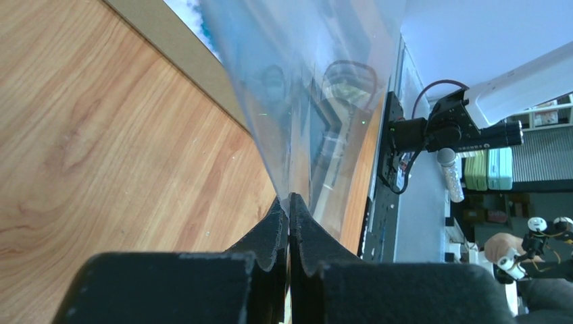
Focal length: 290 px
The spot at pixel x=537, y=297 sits 72.5 centimeters from the camera.
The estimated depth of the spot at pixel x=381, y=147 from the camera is 52.7 centimeters.
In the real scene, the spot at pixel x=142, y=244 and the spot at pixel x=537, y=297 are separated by 93.6 centimeters, point to point.
